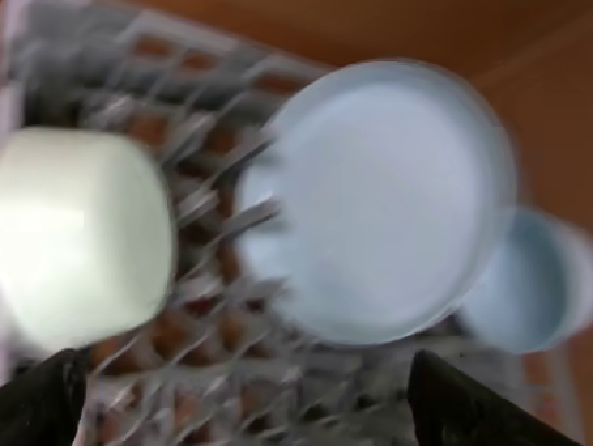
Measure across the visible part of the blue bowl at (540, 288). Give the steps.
Physical size ≈ 11.1 cm
Opposite edges: (506, 351), (580, 229)
Size in the image = √((580 - 506)² + (351 - 229)²) = 143 px
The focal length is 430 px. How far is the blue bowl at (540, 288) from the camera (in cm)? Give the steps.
Depth = focal length · physical size / size in the image = 430 · 11.1 / 143 = 33.4 cm
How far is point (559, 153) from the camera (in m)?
0.50
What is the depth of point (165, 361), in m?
0.29
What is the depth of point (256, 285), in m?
0.29
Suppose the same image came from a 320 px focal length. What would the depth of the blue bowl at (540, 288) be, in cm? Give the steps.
Depth = focal length · physical size / size in the image = 320 · 11.1 / 143 = 24.8 cm
